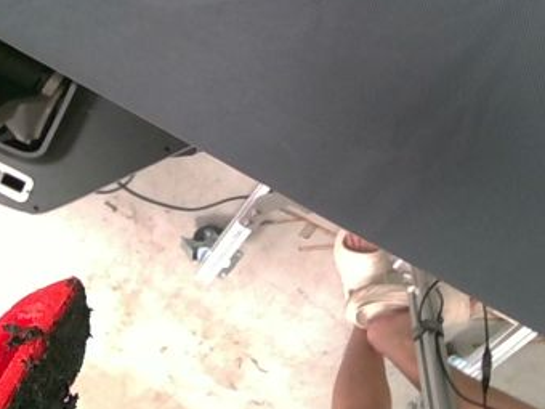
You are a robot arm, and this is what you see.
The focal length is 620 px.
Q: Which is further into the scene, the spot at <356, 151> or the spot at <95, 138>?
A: Of the spot at <356, 151> and the spot at <95, 138>, the one with the larger depth is the spot at <95, 138>.
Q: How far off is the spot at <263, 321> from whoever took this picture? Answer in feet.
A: The spot at <263, 321> is at a depth of 5.5 feet.
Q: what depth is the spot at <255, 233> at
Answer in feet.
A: Measured from the camera, the spot at <255, 233> is 5.0 feet away.
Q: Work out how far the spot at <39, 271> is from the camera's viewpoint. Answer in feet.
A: The spot at <39, 271> has a depth from the camera of 5.2 feet.
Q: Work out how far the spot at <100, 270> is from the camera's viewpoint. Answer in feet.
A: From the lens, the spot at <100, 270> is about 5.2 feet away.
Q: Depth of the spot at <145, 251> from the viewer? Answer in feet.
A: The depth at the spot at <145, 251> is 5.1 feet.
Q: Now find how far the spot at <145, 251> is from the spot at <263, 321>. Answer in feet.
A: The actual distance between the spot at <263, 321> and the spot at <145, 251> is close to 1.2 feet.
